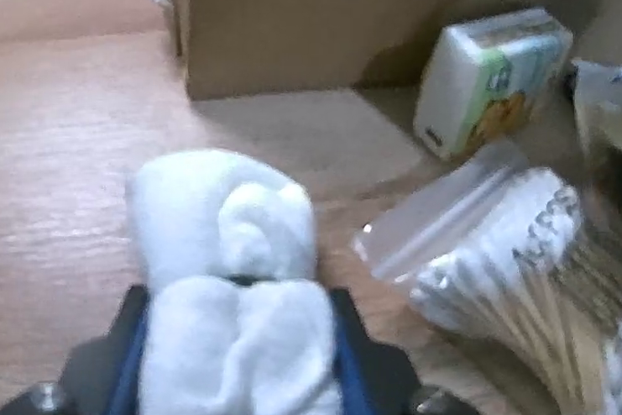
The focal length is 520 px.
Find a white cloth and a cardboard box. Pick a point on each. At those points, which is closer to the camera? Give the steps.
White cloth: pixel (240, 391), depth ≈ 8.8 cm
Cardboard box: pixel (273, 1), depth ≈ 15.7 cm
Comparison: 8.8 < 15.7
Answer: white cloth
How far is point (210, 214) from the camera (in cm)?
11.4
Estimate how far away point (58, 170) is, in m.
0.161
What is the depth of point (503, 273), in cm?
11.5
